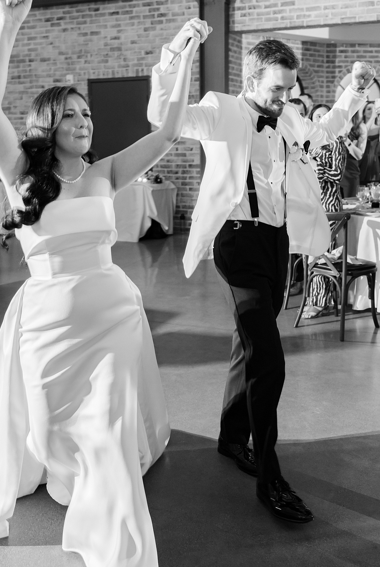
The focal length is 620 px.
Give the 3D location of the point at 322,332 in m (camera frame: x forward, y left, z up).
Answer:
(4.76, -1.01, -0.37)

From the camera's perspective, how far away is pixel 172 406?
11.4 feet

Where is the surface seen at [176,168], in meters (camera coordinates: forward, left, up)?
(9.78, 0.21, 1.83)

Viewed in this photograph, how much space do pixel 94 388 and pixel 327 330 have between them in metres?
3.04

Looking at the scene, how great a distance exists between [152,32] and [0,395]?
27.3ft

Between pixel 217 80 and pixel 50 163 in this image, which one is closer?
pixel 50 163

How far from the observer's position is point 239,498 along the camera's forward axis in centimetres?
257

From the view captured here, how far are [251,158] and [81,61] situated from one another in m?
8.44

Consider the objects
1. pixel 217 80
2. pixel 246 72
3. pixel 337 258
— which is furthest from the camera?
pixel 217 80

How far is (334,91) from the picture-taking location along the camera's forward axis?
498 inches

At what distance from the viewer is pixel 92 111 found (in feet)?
33.1

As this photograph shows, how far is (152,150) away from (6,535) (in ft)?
4.93

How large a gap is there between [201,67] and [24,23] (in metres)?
3.32

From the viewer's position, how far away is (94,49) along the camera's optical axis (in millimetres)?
9902

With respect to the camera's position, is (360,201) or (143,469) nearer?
(143,469)

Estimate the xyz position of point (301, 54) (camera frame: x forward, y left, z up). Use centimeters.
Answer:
(1217, -222, 456)

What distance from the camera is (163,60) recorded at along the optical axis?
219 cm

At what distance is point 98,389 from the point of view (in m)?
2.06

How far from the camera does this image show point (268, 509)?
2.44 m

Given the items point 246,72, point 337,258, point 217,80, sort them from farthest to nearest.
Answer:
point 217,80, point 337,258, point 246,72

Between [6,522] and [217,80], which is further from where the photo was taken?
[217,80]

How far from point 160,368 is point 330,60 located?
34.3ft

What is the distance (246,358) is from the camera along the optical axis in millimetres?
2442
